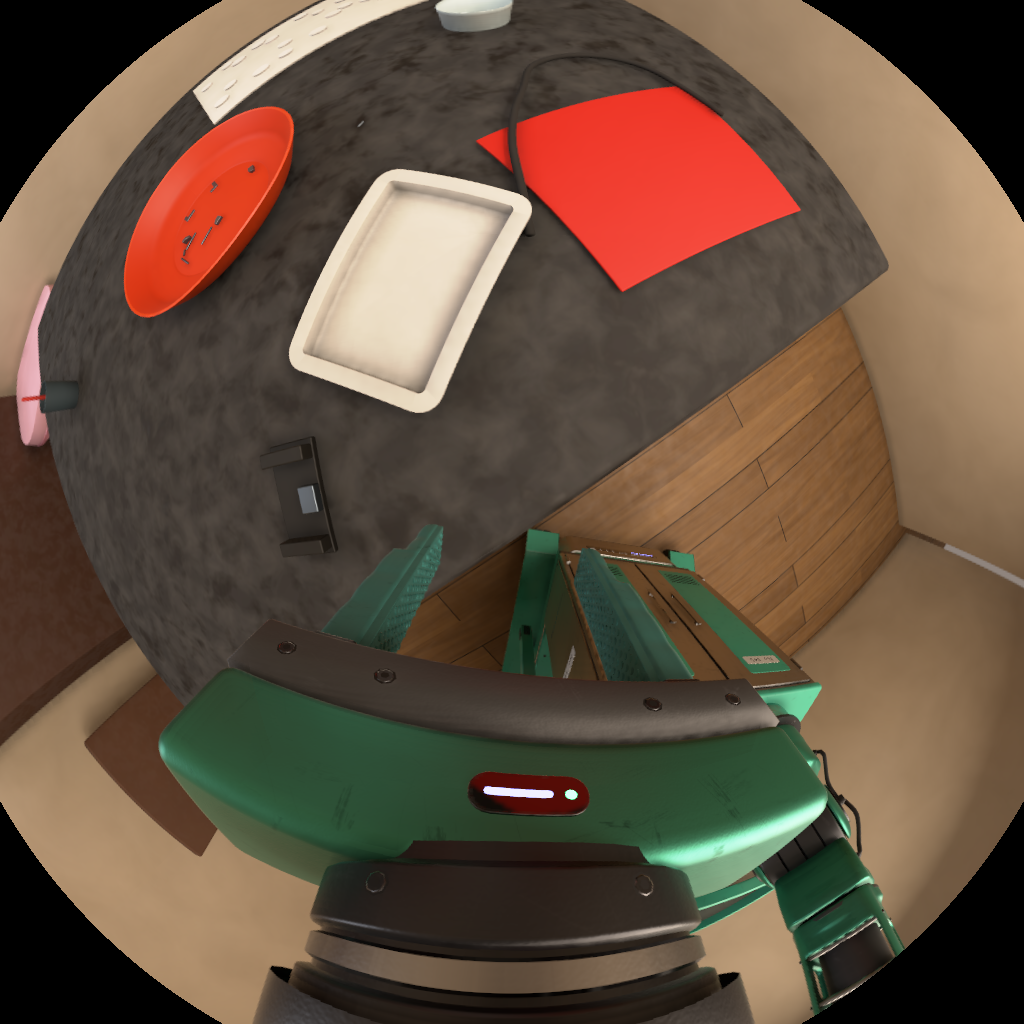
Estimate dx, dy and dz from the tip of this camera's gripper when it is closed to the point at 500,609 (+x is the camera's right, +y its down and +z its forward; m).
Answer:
(-0.038, 0.307, 0.974)

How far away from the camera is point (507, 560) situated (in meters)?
1.137

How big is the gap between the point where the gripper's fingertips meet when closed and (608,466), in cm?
18.4

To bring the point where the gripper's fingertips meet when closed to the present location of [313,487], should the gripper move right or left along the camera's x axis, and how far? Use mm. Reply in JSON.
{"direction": "left", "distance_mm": 204}

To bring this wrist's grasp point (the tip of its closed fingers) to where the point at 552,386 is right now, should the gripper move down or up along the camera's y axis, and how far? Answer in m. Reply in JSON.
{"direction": "up", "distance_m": 0.147}

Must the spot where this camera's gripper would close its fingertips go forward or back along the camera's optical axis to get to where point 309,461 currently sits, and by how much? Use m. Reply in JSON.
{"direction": "forward", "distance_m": 0.126}

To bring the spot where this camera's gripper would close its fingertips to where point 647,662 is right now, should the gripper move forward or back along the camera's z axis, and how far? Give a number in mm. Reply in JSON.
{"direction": "back", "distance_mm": 106}

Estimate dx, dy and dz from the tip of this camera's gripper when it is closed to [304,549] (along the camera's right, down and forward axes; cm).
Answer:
(-22.1, 1.4, 12.7)

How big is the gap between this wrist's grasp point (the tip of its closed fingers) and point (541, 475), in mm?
156

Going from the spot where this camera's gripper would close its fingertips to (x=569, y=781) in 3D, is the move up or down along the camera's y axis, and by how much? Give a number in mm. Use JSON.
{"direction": "down", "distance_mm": 18}

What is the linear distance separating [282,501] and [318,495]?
0.188 ft

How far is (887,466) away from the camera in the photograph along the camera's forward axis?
1.029 m

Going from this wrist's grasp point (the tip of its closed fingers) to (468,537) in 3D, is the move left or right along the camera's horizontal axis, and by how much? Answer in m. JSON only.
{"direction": "left", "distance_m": 0.044}

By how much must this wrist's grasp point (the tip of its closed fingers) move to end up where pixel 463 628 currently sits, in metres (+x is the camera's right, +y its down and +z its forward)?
(-0.171, 0.387, 0.995)

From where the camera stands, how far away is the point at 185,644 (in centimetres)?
42.0

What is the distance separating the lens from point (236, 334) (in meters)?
0.303

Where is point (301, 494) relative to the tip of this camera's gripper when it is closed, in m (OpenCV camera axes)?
(-0.220, -0.044, 0.121)

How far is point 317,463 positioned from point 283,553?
10.8cm

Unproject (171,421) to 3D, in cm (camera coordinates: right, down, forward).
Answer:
(-48.5, -12.9, 32.7)

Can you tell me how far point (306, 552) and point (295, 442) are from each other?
0.119 metres
